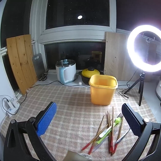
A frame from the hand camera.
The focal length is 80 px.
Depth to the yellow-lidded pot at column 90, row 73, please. 22.7 in
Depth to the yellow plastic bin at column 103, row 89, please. 14.4 in
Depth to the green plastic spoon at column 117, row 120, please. 12.8 in
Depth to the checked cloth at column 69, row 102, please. 17.6 in
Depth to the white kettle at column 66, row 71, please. 22.3 in
